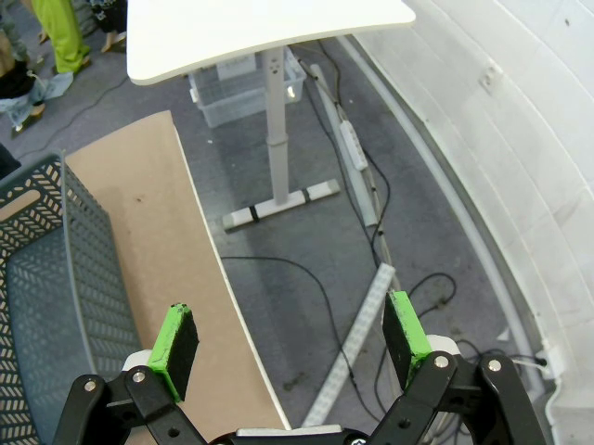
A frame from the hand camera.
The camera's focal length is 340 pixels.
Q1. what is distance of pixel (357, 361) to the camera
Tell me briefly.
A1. Pixel (357, 361) lies at roughly 1.15 m from the camera.

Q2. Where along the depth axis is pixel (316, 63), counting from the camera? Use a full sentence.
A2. The distance between the camera and pixel (316, 63) comes out to 1.72 m.

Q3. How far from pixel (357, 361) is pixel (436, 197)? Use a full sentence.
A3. Measured point to point, pixel (436, 197) and pixel (357, 361) are 0.78 m apart.

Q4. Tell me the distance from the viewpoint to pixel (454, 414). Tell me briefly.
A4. Pixel (454, 414) has a depth from the camera of 1.05 m.

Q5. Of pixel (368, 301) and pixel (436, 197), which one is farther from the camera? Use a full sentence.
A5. Between pixel (436, 197) and pixel (368, 301), the greater distance from the camera belongs to pixel (436, 197).

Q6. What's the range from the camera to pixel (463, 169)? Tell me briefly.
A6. The distance from the camera to pixel (463, 169) is 1.31 m.

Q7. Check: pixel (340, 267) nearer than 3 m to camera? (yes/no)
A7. yes

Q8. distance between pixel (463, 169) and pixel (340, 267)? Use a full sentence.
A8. A string stretched from pixel (463, 169) to pixel (340, 267) would measure 0.68 m.

